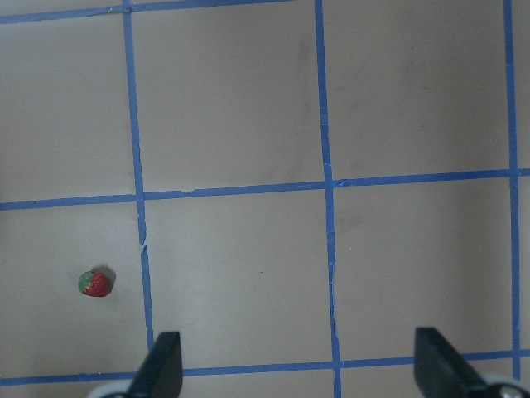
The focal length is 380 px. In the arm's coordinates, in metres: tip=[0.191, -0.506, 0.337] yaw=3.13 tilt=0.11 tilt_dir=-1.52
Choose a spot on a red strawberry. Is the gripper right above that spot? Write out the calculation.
Red strawberry: pixel (94, 285)
Going straight down, the gripper lands at: (280, 246)
Error right in the picture: about -0.232 m
Error up in the picture: about -0.041 m
Picture right, in the arm's axes = (cos(yaw), sin(yaw)) = (cos(3.13), sin(3.13)) = (-1.000, 0.012)
Picture up, in the arm's axes = (-sin(yaw), cos(yaw)) = (-0.012, -1.000)
Move = error right * picture right + error up * picture up = -0.232 * (-1.000, 0.012) + (-0.041) * (-0.012, -1.000) = (0.232, 0.038) m
New position = tip + move = (0.191, -0.506) + (0.232, 0.038) = (0.423, -0.468) m
Distance to move = sqrt(0.232^2 + 0.038^2) = 0.235 m
Lined up (within 0.02 m)? 0.235 >= 0.02, so no
